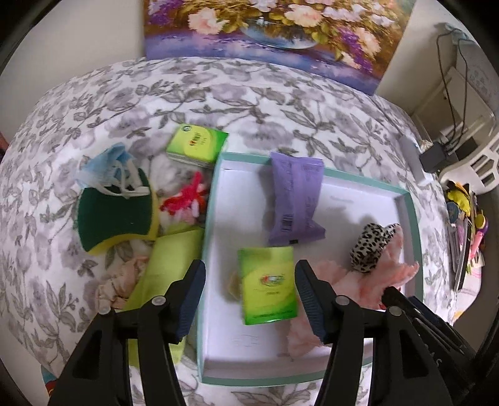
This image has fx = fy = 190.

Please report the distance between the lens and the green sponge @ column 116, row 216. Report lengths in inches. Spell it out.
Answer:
Six inches
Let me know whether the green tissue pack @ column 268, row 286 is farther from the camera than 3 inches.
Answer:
Yes
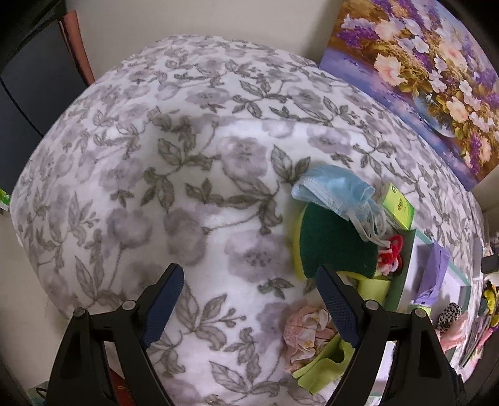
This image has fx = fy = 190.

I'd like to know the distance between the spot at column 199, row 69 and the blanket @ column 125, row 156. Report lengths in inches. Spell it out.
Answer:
Nine inches
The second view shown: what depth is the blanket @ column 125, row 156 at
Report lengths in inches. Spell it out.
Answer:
Nine inches
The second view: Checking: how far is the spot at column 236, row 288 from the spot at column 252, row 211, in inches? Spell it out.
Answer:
Three inches
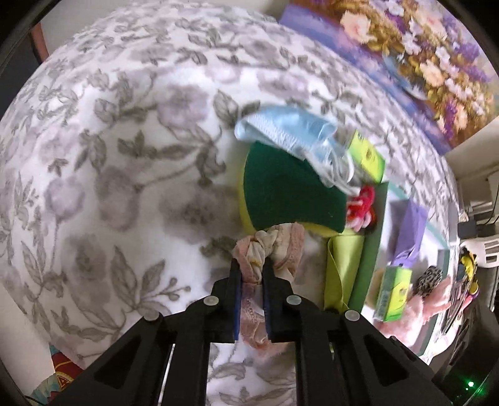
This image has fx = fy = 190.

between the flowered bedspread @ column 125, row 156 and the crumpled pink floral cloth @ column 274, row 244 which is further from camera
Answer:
The flowered bedspread
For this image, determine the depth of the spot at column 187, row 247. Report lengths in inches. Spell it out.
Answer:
Six inches
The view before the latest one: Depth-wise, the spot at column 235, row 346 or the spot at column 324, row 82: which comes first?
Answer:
The spot at column 235, row 346
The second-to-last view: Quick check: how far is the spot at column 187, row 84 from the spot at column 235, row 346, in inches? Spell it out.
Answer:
Sixteen inches
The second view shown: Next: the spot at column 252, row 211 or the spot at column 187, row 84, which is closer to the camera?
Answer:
The spot at column 252, row 211
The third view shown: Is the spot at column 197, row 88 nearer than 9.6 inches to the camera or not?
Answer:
Yes
